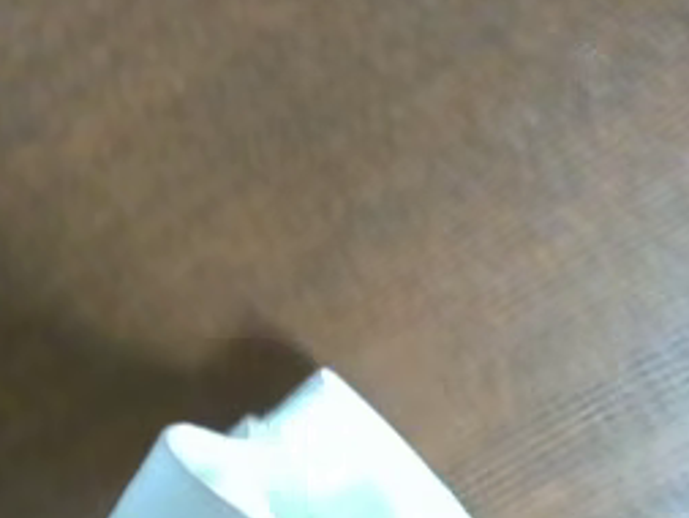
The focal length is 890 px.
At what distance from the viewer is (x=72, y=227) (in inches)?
7.03

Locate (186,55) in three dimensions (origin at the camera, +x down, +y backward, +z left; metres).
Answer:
(-0.040, -0.175, 0.032)

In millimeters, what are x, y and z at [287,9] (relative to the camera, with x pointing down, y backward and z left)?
(-48, -173, 12)

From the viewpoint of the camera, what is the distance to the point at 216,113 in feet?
0.576

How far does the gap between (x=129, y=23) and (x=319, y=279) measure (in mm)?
63

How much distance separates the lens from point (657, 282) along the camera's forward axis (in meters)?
0.175

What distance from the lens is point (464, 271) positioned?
17.7 centimetres

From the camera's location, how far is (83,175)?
178 mm

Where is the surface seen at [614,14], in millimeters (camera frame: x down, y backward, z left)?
(-45, -171, -49)

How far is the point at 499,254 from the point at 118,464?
3.54 inches

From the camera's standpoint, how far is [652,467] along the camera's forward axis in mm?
179

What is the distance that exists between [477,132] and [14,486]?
12.2 centimetres

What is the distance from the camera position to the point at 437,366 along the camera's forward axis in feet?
0.585

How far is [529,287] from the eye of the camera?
0.176m

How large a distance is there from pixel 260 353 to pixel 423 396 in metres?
0.034

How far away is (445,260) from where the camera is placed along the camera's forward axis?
0.579ft

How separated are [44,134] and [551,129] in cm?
10.0

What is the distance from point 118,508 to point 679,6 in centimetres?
14.3
